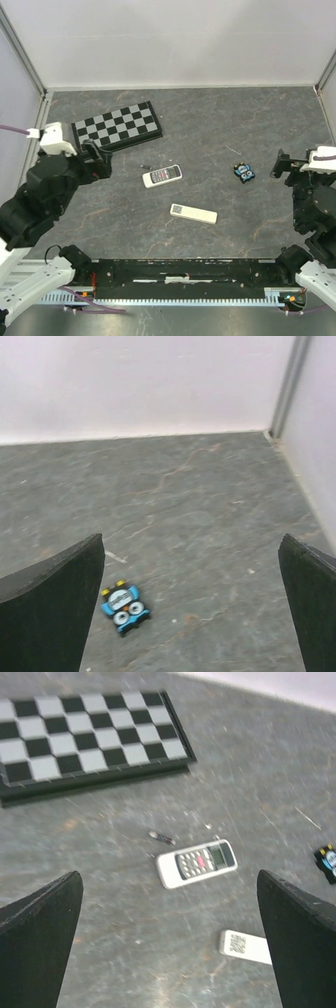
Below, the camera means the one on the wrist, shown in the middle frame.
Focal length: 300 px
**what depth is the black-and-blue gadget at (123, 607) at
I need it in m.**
0.420 m

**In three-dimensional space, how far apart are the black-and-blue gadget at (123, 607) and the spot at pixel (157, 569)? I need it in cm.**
8.4 cm

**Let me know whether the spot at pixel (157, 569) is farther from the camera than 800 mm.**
No

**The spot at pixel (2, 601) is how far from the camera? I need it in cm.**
7.4 cm

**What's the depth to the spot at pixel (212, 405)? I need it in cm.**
69.8 cm

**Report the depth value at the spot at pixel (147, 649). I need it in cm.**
40.0 cm

